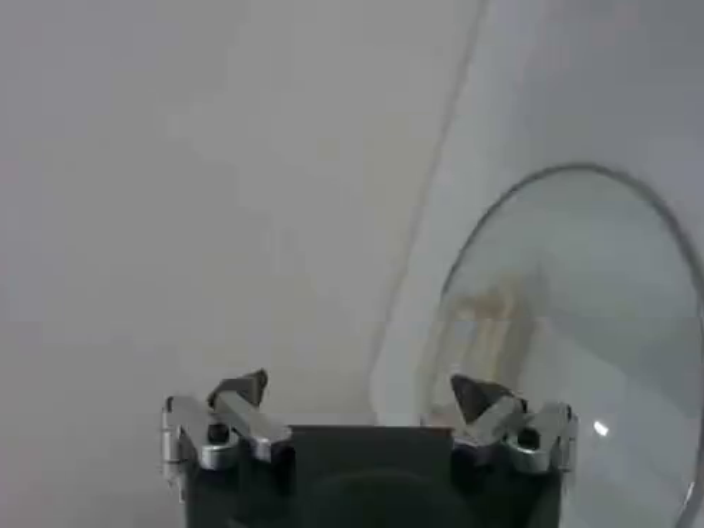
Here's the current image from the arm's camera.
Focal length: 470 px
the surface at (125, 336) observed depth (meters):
0.565
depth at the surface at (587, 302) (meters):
0.283
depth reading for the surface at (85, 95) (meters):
0.486
